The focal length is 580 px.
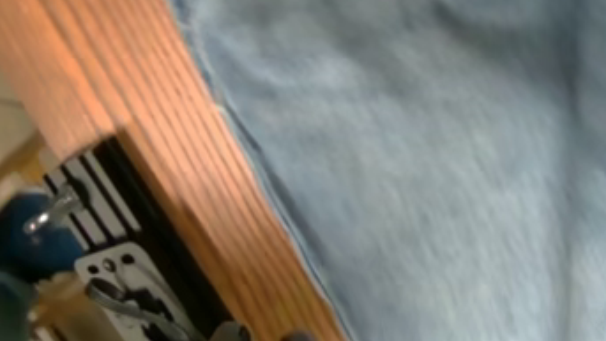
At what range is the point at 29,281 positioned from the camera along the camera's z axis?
128.0 cm

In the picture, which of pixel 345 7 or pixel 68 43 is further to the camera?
pixel 68 43

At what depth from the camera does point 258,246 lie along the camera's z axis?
0.305 metres

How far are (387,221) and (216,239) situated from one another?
0.338ft

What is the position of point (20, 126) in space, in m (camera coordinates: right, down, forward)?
(-0.874, -0.137, 1.713)

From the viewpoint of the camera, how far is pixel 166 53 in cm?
26.8

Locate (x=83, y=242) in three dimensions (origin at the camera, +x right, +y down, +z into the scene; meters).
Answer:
(-0.131, 0.043, 0.336)

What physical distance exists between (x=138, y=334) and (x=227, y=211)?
0.105m

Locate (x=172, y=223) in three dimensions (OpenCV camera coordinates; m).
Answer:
(-0.075, 0.030, 0.326)

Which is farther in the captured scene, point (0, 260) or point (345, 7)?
point (0, 260)

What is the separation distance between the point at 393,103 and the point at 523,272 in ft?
0.291

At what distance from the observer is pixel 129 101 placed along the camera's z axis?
29.4cm

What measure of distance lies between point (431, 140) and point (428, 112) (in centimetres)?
1.2

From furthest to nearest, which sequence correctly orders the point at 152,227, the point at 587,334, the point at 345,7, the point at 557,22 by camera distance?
the point at 152,227 → the point at 587,334 → the point at 345,7 → the point at 557,22

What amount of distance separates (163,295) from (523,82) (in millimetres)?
217

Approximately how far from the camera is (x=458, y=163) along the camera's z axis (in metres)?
0.231

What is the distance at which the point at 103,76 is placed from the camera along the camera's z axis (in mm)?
294

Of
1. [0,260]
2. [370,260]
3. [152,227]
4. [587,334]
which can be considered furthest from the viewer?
[0,260]

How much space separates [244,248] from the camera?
1.016 ft

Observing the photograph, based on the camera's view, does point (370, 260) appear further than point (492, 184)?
Yes

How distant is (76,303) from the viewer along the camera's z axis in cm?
134.6

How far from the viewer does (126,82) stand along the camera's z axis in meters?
0.289

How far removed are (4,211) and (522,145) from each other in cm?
133.8
